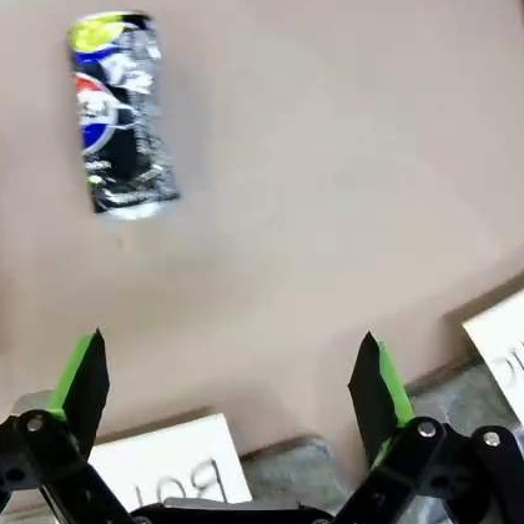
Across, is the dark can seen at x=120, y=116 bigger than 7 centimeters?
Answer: No.
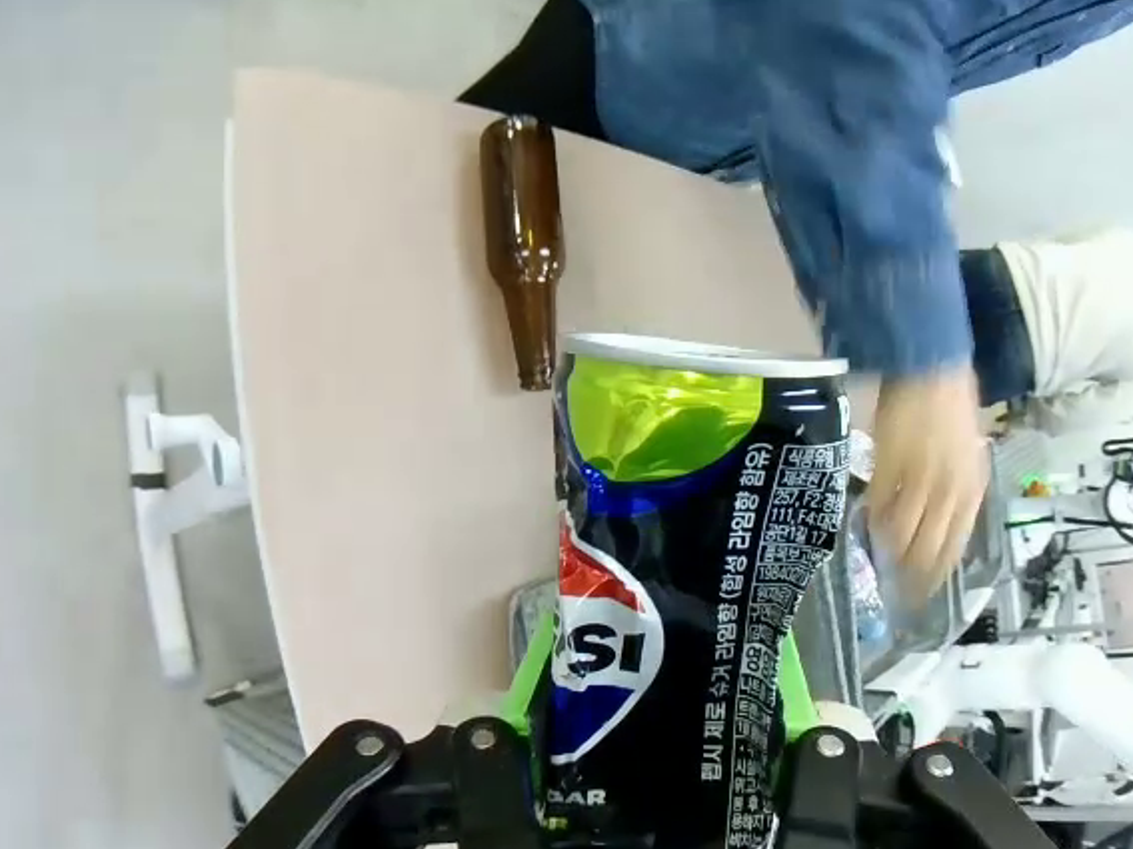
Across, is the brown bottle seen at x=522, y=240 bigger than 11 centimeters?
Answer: No.
